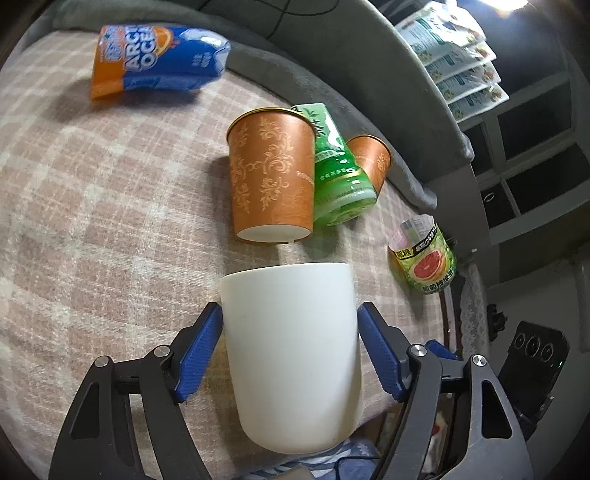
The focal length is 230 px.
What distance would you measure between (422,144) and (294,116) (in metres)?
0.38

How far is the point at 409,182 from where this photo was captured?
0.40m

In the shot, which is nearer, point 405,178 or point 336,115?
point 336,115

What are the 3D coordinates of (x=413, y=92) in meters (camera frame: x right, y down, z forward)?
(0.204, -0.256, 0.274)

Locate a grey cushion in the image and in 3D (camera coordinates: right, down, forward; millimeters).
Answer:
[331,66], at (60, -264, 255)

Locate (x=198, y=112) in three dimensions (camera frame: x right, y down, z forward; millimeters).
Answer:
(-87, -125, 173)

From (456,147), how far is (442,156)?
0.140 ft

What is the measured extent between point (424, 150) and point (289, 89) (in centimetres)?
31.5

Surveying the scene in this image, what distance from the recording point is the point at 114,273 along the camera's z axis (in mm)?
98

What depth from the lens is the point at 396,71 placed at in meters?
0.25

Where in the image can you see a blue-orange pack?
(155, 59)

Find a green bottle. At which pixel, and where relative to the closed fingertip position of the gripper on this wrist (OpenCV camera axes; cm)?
[337, 177], offset (3.8, -9.1, 4.8)

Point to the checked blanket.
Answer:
(92, 206)

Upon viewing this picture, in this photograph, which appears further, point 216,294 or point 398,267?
point 398,267

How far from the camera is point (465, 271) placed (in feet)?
3.04

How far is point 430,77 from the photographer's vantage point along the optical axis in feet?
0.81

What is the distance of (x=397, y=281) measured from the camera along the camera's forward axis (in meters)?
0.30

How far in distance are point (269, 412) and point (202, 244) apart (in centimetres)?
10.8

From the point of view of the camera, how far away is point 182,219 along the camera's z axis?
0.453 ft

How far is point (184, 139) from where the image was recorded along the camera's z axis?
15.6 cm

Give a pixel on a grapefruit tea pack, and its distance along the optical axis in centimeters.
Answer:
(426, 258), 26.4 centimeters

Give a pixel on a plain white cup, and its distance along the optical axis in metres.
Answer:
(292, 354), 0.084 metres
